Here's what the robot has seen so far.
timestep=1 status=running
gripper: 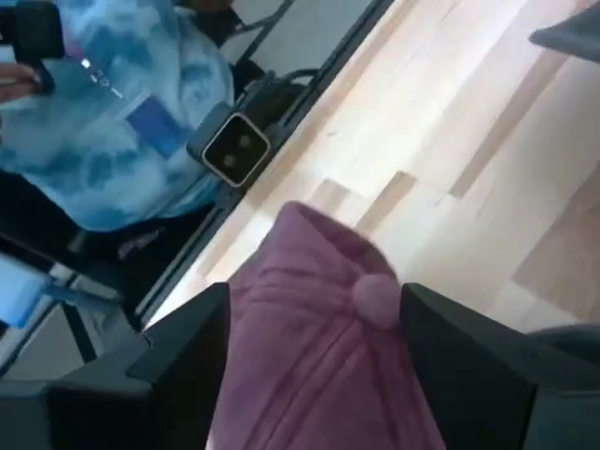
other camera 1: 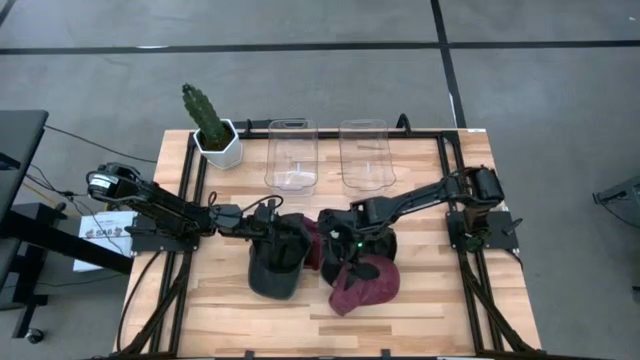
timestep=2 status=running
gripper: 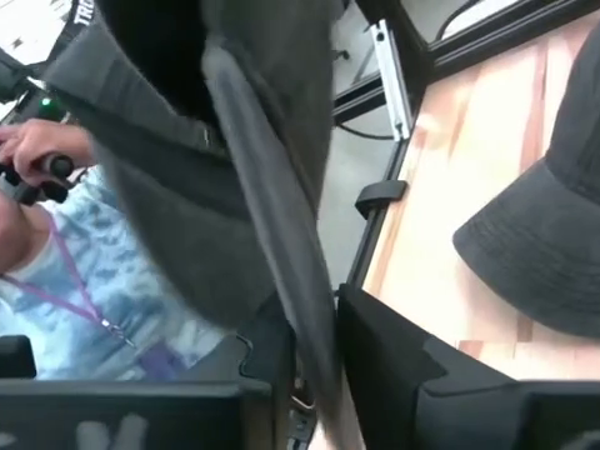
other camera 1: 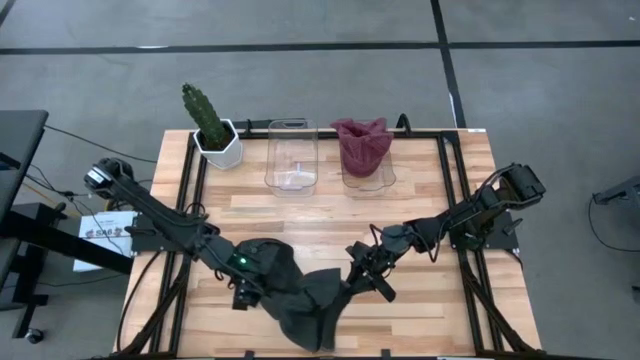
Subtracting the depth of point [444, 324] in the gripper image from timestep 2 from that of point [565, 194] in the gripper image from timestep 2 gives -4.9 cm.
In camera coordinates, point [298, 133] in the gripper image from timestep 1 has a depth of 31.5 cm.
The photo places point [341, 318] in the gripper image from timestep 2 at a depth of 9.5 cm.
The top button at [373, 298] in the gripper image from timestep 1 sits 11.0 cm from the camera.
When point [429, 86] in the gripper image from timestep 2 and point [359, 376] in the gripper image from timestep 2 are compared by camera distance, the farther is point [429, 86] in the gripper image from timestep 2.
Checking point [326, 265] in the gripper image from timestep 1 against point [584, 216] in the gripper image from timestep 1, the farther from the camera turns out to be point [584, 216] in the gripper image from timestep 1.
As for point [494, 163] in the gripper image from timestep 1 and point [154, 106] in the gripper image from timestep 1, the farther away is point [154, 106] in the gripper image from timestep 1.
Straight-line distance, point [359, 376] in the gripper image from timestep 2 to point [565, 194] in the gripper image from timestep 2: 22.4 cm.
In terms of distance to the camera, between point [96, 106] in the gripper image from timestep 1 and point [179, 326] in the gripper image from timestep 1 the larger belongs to point [96, 106] in the gripper image from timestep 1.
